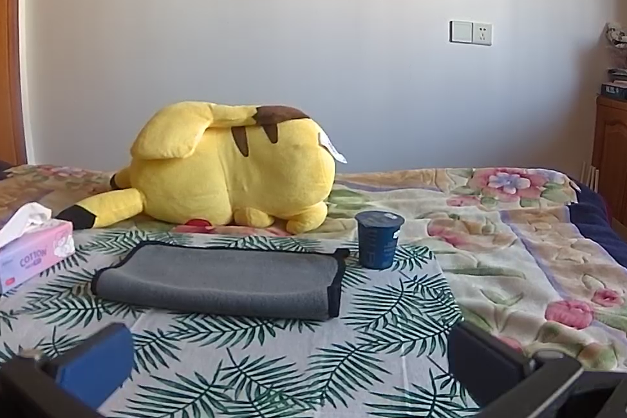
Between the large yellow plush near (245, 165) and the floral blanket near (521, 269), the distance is 49.0 centimetres.
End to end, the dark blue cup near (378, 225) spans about 8.0 centimetres.
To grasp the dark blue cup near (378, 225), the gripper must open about 5.2 centimetres.
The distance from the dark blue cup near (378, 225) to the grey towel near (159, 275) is 28.7 centimetres.
